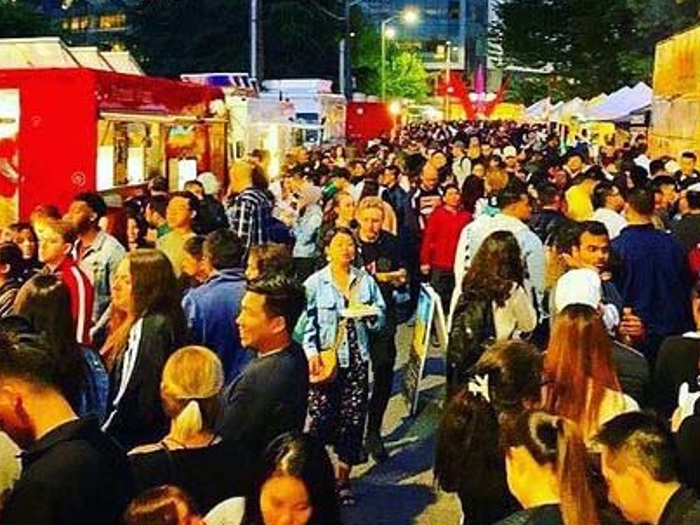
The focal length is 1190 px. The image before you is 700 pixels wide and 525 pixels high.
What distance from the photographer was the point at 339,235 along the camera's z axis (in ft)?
23.1

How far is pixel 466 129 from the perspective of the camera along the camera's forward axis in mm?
66962

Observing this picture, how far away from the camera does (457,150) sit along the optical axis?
27.3 meters

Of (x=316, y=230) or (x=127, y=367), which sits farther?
(x=316, y=230)

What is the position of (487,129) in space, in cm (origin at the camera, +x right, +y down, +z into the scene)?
(713, -691, 6144)

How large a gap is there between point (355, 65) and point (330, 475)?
63955 millimetres

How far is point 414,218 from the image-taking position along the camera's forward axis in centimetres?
1351

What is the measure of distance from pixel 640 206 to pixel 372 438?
2.48 metres

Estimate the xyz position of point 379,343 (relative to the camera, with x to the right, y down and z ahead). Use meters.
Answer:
(0.20, 0.55, 8.18)

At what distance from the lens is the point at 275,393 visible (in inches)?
191

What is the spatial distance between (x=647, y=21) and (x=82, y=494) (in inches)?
1298

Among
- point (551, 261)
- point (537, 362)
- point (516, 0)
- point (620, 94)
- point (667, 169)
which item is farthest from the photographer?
point (516, 0)

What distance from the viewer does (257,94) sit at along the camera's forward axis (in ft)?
82.5

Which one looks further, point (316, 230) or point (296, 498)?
point (316, 230)

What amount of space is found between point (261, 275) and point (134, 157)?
10226 millimetres

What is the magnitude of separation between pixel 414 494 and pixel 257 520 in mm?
4239

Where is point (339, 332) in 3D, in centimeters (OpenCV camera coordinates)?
(-6, 41, 695)

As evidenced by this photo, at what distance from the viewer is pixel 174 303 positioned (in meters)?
5.55

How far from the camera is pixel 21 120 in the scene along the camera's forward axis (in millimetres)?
13644

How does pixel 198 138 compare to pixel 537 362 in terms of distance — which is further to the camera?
pixel 198 138

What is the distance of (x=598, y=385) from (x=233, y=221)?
7.34m

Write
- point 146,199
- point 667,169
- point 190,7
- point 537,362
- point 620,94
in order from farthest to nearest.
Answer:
point 190,7
point 620,94
point 667,169
point 146,199
point 537,362

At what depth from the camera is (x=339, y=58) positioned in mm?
56032
